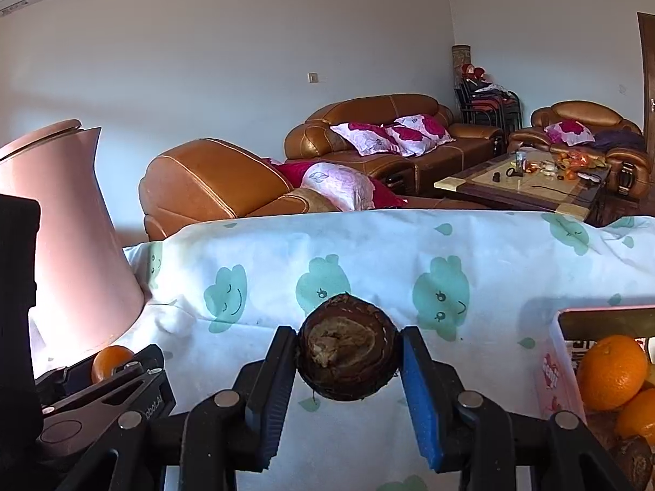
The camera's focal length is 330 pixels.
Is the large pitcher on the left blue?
No, the pitcher on the left is pink.
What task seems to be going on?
The gripper seems to be picking up and moving a dark brown round item, perhaps to sort it.
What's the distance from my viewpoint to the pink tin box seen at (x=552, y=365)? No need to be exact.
about 15 cm
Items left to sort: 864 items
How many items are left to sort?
There are 864 items left to sort.
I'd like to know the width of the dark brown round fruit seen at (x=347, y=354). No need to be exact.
about 4 cm
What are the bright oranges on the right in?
In a pink box
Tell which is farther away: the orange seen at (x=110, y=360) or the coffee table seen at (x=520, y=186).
the coffee table
